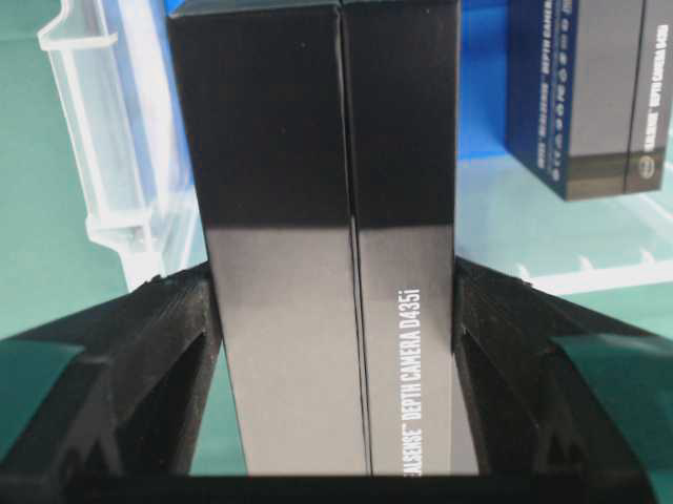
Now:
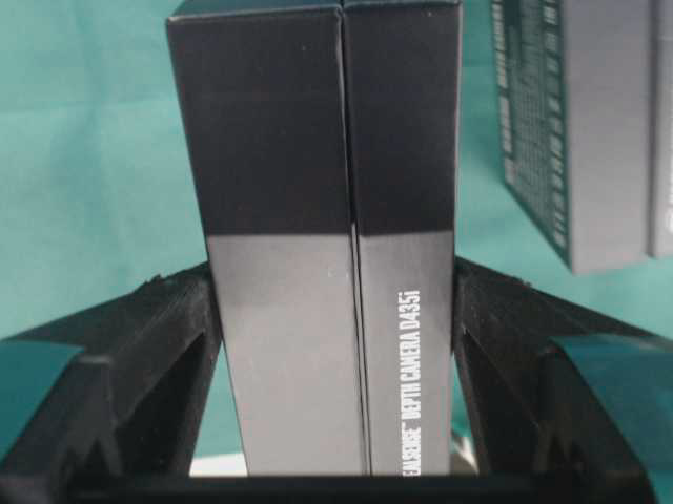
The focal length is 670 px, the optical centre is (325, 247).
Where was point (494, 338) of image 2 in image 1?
on the gripper
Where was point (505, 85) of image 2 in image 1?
hidden
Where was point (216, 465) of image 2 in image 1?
out of view
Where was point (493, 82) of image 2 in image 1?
hidden
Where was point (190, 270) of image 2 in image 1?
on the gripper
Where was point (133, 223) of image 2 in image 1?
hidden
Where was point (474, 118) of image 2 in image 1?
hidden
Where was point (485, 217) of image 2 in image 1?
hidden
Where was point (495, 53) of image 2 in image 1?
hidden
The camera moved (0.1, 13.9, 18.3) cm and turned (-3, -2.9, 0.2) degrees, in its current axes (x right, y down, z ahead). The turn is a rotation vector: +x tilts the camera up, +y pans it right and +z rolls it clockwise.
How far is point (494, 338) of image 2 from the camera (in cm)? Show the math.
In image 1: it moves with the camera, so can't triangulate
Depth ≈ 13.3 cm
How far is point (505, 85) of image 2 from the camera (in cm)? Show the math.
In image 1: hidden, so can't triangulate
Depth ≈ 31.9 cm
